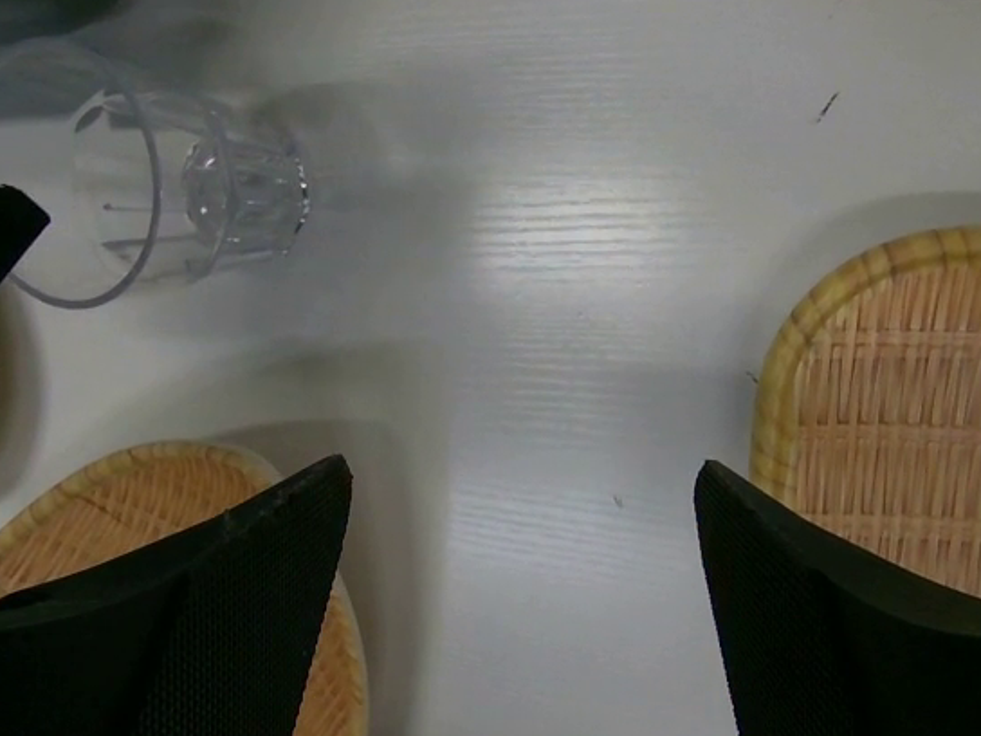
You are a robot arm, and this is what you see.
Horizontal direction for moving the square plate at pixel (x=947, y=424) to the triangle plate at pixel (x=136, y=495)? (left/right)
left

Does pushing the gripper 0.04 m ahead make its fingertips undershoot the triangle plate at pixel (x=136, y=495)? (Y/N)
Y

